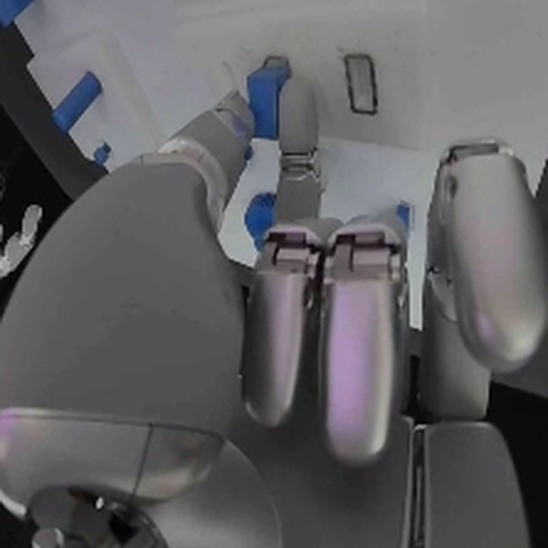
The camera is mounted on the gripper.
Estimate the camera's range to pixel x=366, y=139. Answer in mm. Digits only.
135
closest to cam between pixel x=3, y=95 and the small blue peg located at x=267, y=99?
small blue peg located at x=267, y=99
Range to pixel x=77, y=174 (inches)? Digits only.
15.6
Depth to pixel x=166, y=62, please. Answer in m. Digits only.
0.165
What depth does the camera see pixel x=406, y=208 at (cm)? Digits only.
16.1
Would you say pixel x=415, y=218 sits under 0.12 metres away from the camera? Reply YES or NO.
NO
